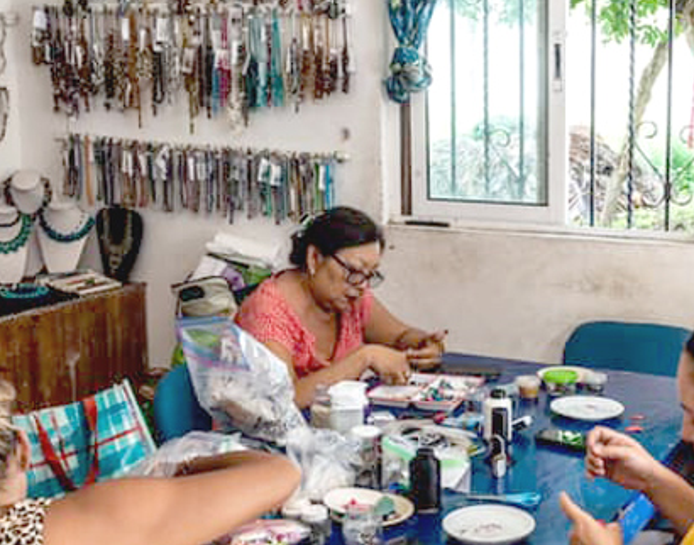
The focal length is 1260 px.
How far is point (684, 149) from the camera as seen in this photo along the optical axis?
389 centimetres

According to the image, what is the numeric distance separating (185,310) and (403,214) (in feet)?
2.70

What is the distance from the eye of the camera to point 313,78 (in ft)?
14.1

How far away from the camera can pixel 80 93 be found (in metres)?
4.79

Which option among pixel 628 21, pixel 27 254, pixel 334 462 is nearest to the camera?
pixel 334 462

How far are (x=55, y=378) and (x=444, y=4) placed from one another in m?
1.85

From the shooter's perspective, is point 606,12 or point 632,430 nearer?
point 632,430

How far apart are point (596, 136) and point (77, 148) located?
2.00 m

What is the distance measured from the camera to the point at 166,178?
469cm

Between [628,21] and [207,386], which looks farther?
[628,21]

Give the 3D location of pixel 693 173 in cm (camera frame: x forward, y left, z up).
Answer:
(387, -107, 31)

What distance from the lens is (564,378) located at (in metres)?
3.20

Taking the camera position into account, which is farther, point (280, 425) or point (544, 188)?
point (544, 188)

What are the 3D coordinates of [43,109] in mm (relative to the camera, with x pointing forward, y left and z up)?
(4935, 1178, 634)

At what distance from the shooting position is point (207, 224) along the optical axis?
4.69 meters

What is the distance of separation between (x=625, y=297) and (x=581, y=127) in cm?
57

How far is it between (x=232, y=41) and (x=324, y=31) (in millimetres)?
363

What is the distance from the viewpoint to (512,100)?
4144 millimetres

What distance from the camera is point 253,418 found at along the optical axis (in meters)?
2.66

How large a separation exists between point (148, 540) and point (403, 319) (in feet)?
8.76

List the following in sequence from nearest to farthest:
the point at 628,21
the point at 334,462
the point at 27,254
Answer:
1. the point at 334,462
2. the point at 628,21
3. the point at 27,254

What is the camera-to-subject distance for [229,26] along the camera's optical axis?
176 inches

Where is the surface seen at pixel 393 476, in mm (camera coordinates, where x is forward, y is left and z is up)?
(2494, -93, -405)
